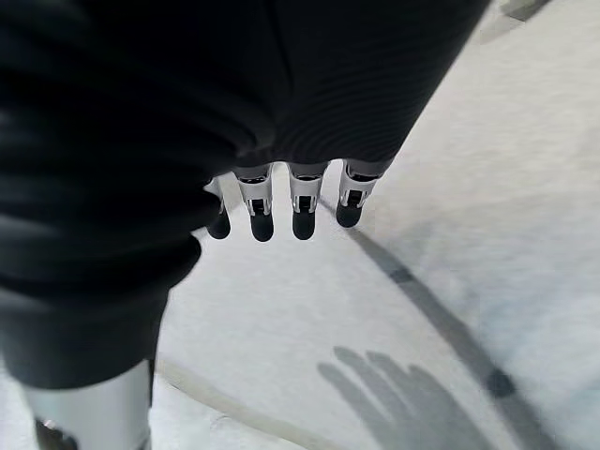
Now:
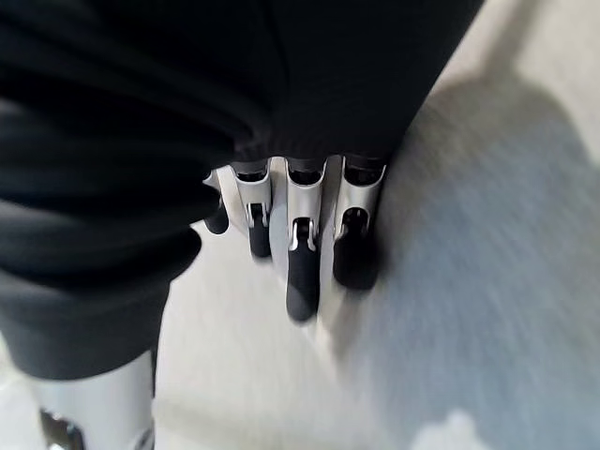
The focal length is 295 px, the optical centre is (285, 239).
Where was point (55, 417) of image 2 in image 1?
on the gripper
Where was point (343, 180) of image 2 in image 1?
on the gripper
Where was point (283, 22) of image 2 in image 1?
on the gripper
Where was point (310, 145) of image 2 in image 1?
on the gripper
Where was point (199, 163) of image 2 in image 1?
on the gripper
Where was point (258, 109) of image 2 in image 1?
on the gripper
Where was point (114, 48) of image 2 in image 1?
on the gripper
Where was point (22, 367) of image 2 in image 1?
on the gripper
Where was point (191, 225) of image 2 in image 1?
on the gripper
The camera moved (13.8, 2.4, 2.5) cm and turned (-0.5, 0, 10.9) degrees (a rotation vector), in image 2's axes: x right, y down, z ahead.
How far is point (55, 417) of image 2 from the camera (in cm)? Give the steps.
In image 1: it moves with the camera, so can't triangulate
Depth ~ 6.8 cm
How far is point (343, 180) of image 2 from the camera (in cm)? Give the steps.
In image 1: it moves with the camera, so can't triangulate
Depth ~ 11.0 cm
